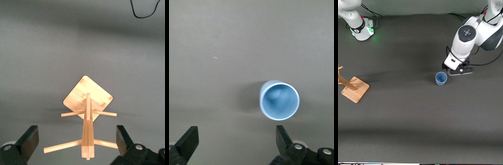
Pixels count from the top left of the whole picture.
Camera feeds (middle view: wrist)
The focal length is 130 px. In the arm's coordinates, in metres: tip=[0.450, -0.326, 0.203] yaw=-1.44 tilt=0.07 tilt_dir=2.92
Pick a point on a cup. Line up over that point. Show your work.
Cup: at (279, 100)
Spot straight below the gripper: (244, 94)
Gap right in the image ≈ 0.092 m
Gap up in the image ≈ -0.011 m
Image right, in the arm's axes = (cos(yaw), sin(yaw)) = (cos(-1.44), sin(-1.44)) = (0.130, -0.991)
Image up, in the arm's axes = (-sin(yaw), cos(yaw)) = (0.991, 0.130)
Move = gap right · image right + gap up · image up = 0.092 · (0.130, -0.991) + (-0.011) · (0.991, 0.130) = (0.001, -0.093) m
New position = tip + move = (0.450, -0.326) + (0.001, -0.093) = (0.451, -0.419) m
Distance to move = √(0.001² + (-0.093)²) = 0.093 m
Lined up already (within 0.02 m)? 0.093 ≥ 0.02, so no
